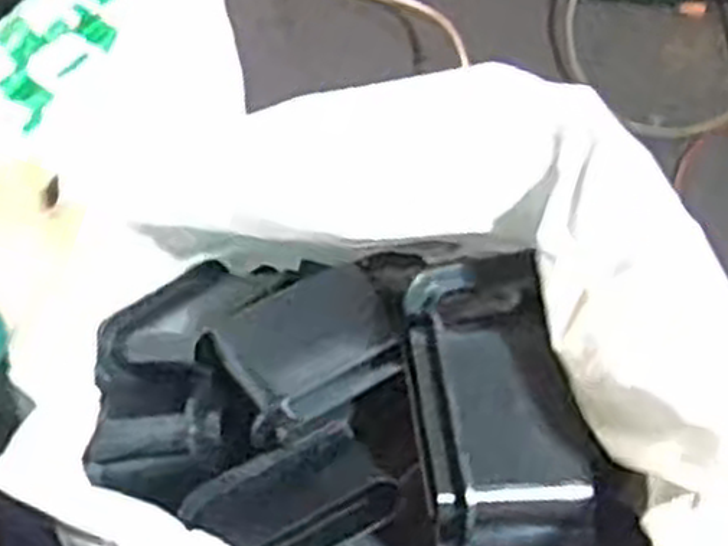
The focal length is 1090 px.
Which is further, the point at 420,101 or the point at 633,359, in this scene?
the point at 420,101

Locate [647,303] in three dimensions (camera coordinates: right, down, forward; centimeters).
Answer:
(13.5, 1.4, 53.0)

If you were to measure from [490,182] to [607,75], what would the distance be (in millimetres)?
744

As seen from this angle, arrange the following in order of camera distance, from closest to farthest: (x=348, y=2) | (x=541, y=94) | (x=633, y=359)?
(x=633, y=359) → (x=541, y=94) → (x=348, y=2)

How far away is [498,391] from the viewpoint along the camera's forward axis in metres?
0.594

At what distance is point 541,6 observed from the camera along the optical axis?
4.345ft

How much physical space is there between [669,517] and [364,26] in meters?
0.855

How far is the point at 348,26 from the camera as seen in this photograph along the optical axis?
4.114 ft

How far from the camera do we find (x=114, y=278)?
674 mm

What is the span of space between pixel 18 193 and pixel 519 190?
266 millimetres

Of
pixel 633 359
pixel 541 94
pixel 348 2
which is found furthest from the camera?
pixel 348 2

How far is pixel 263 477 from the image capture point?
0.616 m

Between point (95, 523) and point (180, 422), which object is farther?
point (180, 422)

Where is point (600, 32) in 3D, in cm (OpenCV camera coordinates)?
(28.5, -29.1, 131.5)

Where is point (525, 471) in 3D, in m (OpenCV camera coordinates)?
(0.082, 0.101, 0.566)

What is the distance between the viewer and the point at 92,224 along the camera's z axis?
0.674 m

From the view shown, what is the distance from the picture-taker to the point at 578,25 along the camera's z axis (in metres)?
1.306

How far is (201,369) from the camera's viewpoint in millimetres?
620

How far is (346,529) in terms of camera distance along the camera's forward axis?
0.594 metres

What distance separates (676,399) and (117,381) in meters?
0.325

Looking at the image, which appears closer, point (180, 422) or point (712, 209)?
point (180, 422)

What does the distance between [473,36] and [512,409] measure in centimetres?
83.8

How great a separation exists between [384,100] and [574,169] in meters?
0.117
